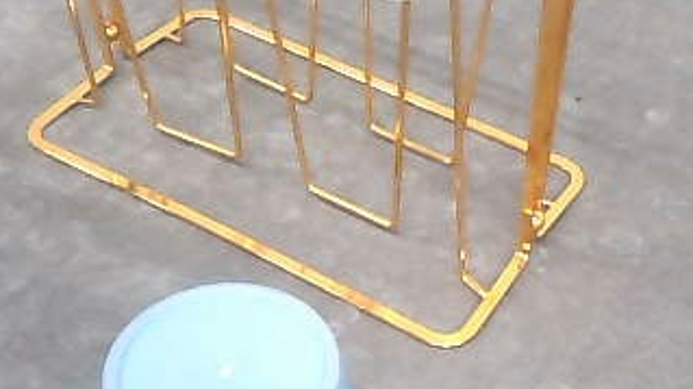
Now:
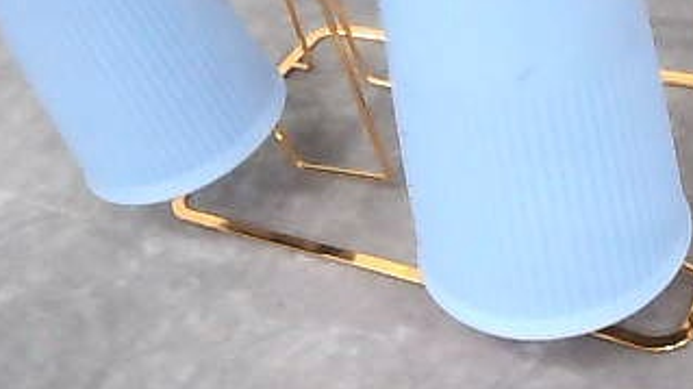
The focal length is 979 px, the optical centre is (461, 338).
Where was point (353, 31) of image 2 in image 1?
[230, 21]
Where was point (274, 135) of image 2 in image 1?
[139, 93]
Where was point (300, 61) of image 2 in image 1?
[174, 34]
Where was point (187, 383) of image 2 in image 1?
[18, 293]
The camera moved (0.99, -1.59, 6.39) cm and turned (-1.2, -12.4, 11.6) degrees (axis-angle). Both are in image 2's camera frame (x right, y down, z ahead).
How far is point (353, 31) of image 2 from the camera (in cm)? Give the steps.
Match in image 1: (230, 21)
Lens distortion: small
With the camera's turn undone = (230, 21) rotated by (1.2, 12.4, -11.6) degrees = (385, 40)
Disparity in x = 385 − 353 = 32 px
Pixels from centre = 385 − 461 = -76 px
Depth = (focal length × move right − pixels from centre × move ahead) / disparity = (979 × 0.99 − (-76) × 6.39) / 32 = (969.21 − (-485.64)) / 32 = 1454.85 / 32 = 45.5 cm
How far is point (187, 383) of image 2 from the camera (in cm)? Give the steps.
Match in image 1: (18, 293)
Lens distortion: small
With the camera's turn undone = (18, 293) rotated by (1.2, 12.4, -11.6) degrees = (251, 340)
Disparity in x = 251 − 187 = 64 px
Pixels from centre = 251 − 461 = -210 px
Depth = (focal length × move right − pixels from centre × move ahead) / disparity = (979 × 0.99 − (-210) × 6.39) / 64 = (969.21 − (-1341.9)) / 64 = 2311.11 / 64 = 36.1 cm
